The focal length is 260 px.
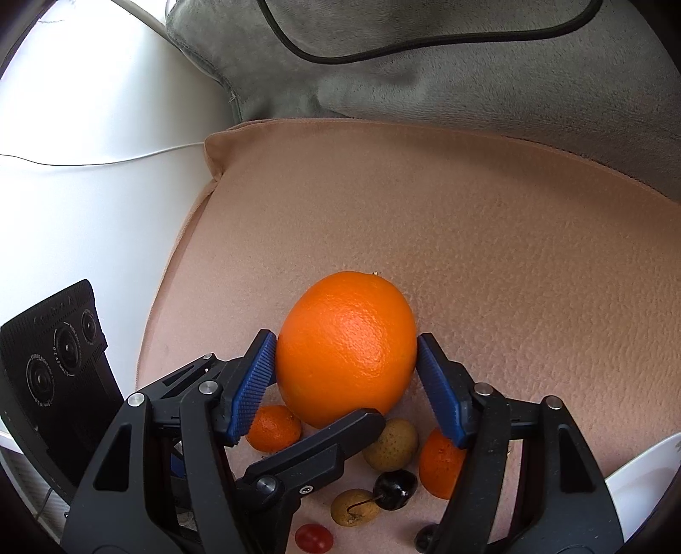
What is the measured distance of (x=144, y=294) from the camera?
10.48 inches

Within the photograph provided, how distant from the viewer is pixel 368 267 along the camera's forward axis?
0.514 feet

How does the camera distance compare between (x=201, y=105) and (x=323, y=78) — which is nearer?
(x=323, y=78)

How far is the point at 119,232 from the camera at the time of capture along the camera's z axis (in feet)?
0.714

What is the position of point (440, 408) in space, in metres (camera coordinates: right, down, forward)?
(0.034, 0.049, 0.077)

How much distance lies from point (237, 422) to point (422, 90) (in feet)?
0.582

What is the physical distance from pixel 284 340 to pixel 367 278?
4.5cm

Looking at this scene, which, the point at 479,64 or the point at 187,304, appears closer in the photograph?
the point at 479,64

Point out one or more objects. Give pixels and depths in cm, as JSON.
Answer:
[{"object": "big orange", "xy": [347, 350], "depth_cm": 9.1}]

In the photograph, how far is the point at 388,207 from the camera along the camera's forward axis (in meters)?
0.161

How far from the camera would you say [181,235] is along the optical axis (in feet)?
0.926

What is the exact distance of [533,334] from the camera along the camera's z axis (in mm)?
100

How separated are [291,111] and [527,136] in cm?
21.0

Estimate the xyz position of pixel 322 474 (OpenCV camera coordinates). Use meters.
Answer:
(-0.006, 0.066, 0.065)

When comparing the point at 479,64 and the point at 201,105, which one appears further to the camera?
the point at 201,105

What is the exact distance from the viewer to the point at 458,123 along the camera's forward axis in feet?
0.415

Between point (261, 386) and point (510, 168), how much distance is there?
0.172 m

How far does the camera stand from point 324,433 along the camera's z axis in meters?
0.077
